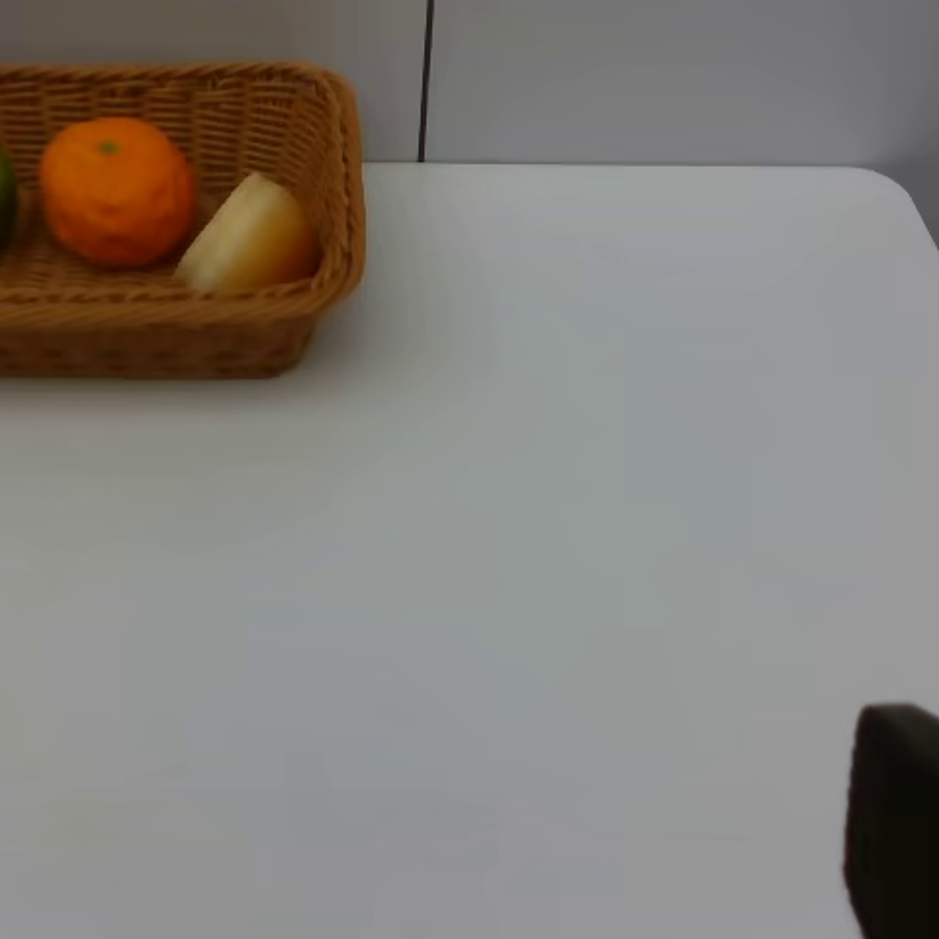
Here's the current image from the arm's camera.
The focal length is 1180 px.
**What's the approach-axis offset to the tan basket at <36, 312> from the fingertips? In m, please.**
Around 0.366 meters forward.

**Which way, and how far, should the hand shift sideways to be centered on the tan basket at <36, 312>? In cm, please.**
13.8 centimeters to the left, more or less.

